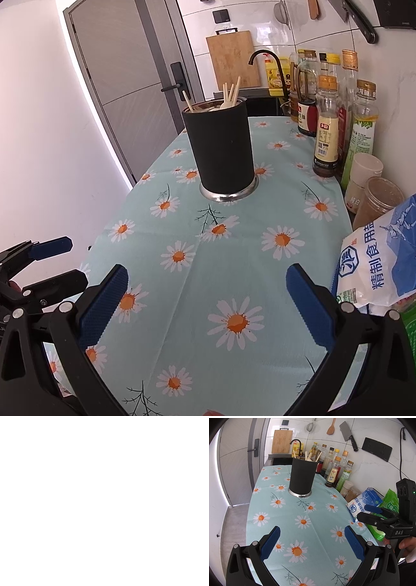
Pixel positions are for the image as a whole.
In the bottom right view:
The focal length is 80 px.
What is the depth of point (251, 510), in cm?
23.2
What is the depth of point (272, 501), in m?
0.30
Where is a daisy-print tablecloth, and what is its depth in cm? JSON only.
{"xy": [289, 521], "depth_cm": 25.0}
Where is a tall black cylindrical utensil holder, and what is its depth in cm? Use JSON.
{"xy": [302, 477], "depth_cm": 29.8}
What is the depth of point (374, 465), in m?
0.28
